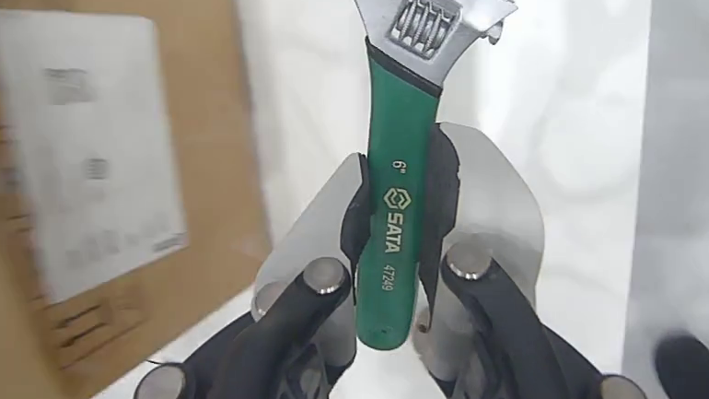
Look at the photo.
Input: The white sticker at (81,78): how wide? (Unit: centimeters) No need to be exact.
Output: 7cm, roughly.
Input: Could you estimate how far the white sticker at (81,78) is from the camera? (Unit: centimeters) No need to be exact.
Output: 20cm, roughly.
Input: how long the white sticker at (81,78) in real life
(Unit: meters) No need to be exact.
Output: Roughly 0.13m at its longest.
